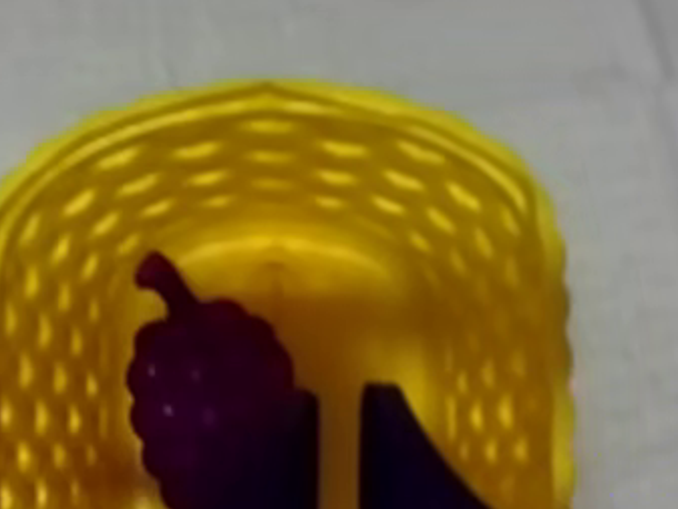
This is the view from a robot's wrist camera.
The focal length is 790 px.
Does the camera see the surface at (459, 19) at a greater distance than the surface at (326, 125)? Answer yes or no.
yes

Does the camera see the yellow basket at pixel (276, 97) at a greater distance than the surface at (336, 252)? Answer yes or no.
no

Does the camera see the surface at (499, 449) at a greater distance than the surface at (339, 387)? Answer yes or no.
no

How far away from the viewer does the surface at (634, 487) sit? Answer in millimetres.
roughly 313 mm

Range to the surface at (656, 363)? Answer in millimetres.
roughly 326 mm

